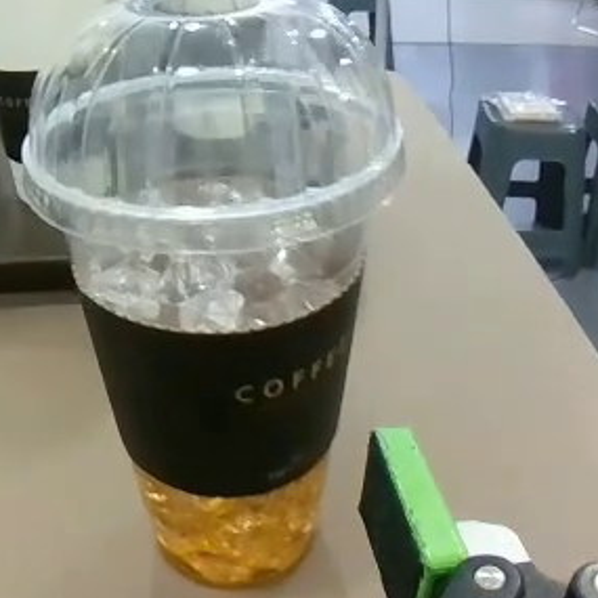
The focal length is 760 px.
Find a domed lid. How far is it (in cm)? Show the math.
Position in the image: (212, 118)
Endpoints: (32, 119), (395, 119)
Size in the image = 395 - 32 = 363 px
Real size ≈ 8.1 cm
Depth = focal length * real size / size in the image = 760 * 8.1 / 363 = 17.0 cm
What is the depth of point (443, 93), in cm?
320.6
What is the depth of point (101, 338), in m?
0.185
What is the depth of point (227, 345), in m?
0.167
